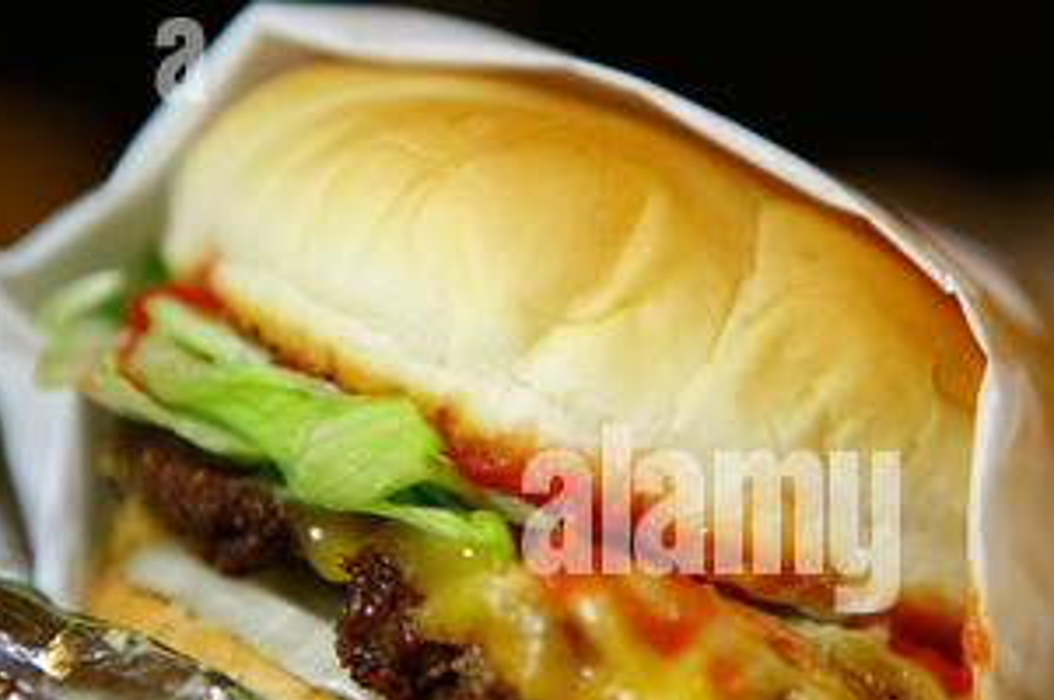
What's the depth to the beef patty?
23.7 centimeters
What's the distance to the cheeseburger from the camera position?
23.6 centimeters
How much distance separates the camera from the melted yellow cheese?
22.9 centimeters
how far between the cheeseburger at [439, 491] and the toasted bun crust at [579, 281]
2.7 centimeters
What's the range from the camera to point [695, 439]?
23.2 centimeters
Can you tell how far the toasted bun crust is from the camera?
23.5 centimeters
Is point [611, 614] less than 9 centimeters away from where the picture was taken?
no
